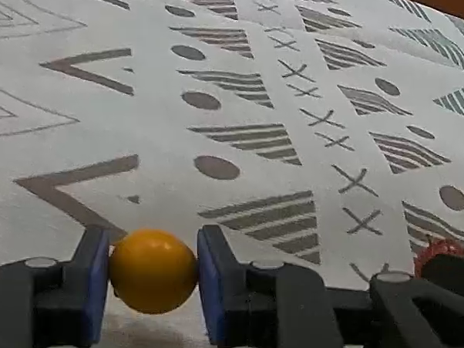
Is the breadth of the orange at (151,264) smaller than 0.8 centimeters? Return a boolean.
false
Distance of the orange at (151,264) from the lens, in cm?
12.7 centimeters.
